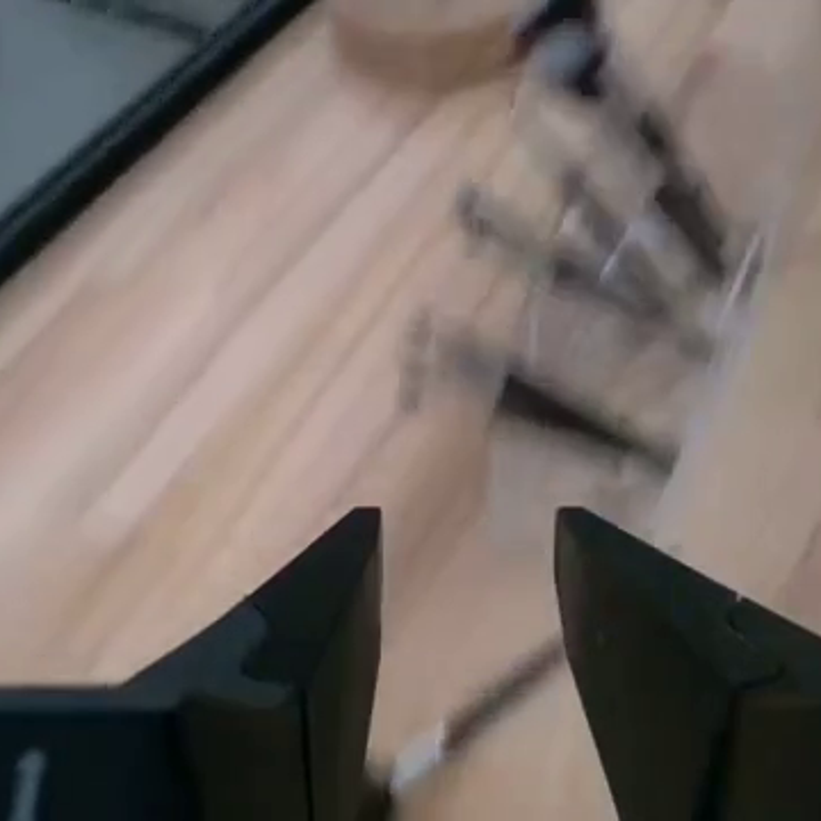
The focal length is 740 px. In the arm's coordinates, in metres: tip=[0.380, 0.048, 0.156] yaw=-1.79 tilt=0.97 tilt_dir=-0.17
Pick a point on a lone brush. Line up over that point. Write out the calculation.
Lone brush: at (466, 712)
Going straight down, the gripper lands at: (477, 763)
Error right in the image ≈ -0.003 m
Error up in the image ≈ 0.016 m
Image right, in the arm's axes = (cos(yaw), sin(yaw)) = (cos(-1.79), sin(-1.79)) = (-0.217, -0.976)
Image up, in the arm's axes = (-sin(yaw), cos(yaw)) = (0.976, -0.217)
Move = error right * image right + error up * image up = -0.003 * (-0.217, -0.976) + 0.016 * (0.976, -0.217) = (0.016, -0.001) m
Goal = tip + move = (0.380, 0.048) + (0.016, -0.001) = (0.396, 0.047) m
Length of the move = sqrt(0.016^2 + (-0.001)^2) = 0.016 m
Lined up to begin with (within 0.02 m)? 0.016 < 0.02, so yes
